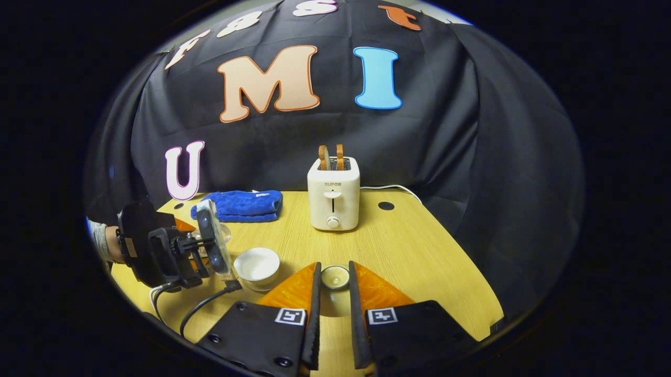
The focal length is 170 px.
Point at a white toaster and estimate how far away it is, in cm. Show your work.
Pixel: (332, 184)
Edges: (308, 193), (359, 193)
Span in pixels = 359 - 308 = 51 px
Real span: about 11.9 cm
Distance = focal length * real span / span in pixels = 170 * 11.9 / 51 = 39.7 cm
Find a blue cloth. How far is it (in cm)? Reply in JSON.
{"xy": [243, 207], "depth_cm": 49.3}
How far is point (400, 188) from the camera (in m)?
0.659
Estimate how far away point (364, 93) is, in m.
0.481
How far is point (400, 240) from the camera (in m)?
0.387
